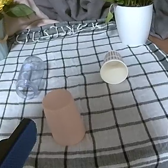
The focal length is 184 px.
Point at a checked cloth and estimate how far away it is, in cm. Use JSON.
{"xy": [129, 121], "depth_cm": 39.9}
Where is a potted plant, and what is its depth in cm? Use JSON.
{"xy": [133, 13], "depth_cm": 57.9}
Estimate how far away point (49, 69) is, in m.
0.592
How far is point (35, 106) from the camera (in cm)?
46.1
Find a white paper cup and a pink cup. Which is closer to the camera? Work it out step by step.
White paper cup: pixel (113, 68), depth ~ 48.9 cm
Pink cup: pixel (64, 117), depth ~ 32.0 cm
Depths: 32.0 < 48.9
Closer to the camera: pink cup
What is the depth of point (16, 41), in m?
0.766
